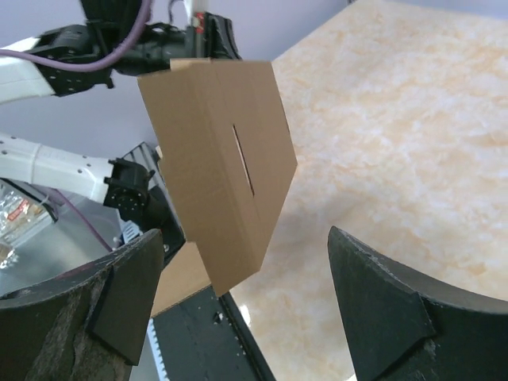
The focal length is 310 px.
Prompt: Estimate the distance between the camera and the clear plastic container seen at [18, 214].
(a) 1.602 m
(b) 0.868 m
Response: b

